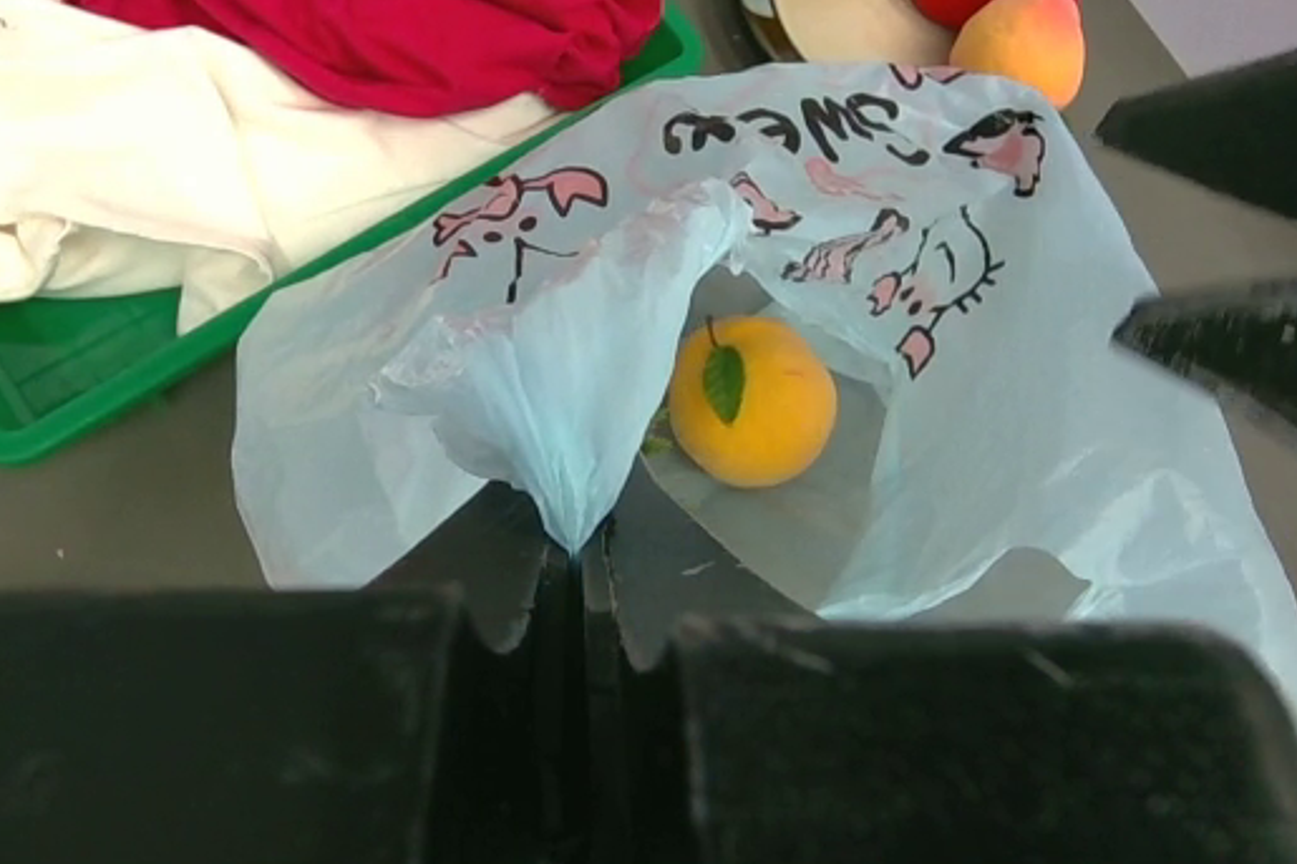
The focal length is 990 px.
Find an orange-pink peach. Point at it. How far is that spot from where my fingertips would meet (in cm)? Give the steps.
Where the fingertips would meet: pixel (578, 425), depth ~ 14.9 cm
Orange-pink peach: pixel (1026, 34), depth ~ 54.0 cm
Forward = object depth - fingertip depth = 54.0 - 14.9 = 39.1 cm
Right of the fingertips ~ 25.0 cm
Down from the fingertips ~ -16.6 cm
Total distance = sqrt(forward**2 + right**2 + down**2) = sqrt(39.1**2 + 25.0**2 + (-16.6)**2) = 49.3 cm
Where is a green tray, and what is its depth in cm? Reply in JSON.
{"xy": [23, 374], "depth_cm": 41.5}
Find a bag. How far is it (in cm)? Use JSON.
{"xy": [920, 215], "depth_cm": 34.3}
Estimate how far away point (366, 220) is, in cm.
44.9
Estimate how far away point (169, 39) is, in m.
0.43
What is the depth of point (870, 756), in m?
0.03
